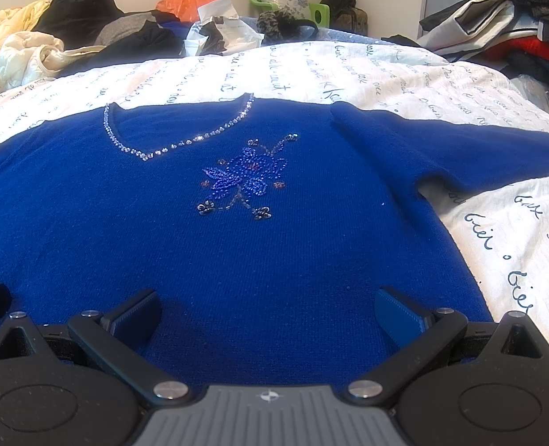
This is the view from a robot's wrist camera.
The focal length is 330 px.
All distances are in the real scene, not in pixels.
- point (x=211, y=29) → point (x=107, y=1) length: 43.1cm
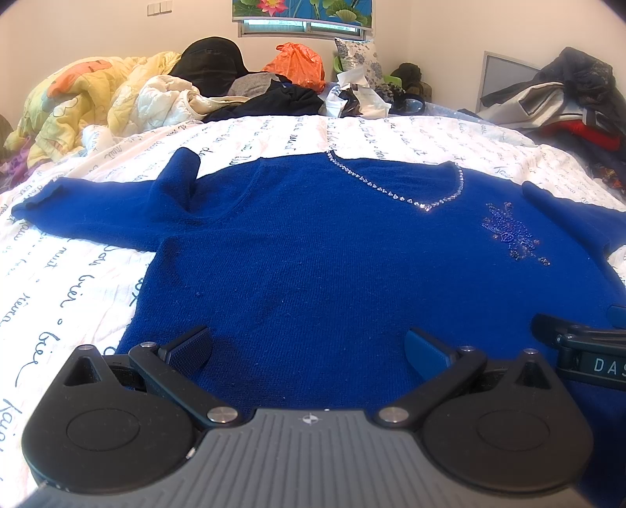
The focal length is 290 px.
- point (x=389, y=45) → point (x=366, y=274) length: 296.9cm
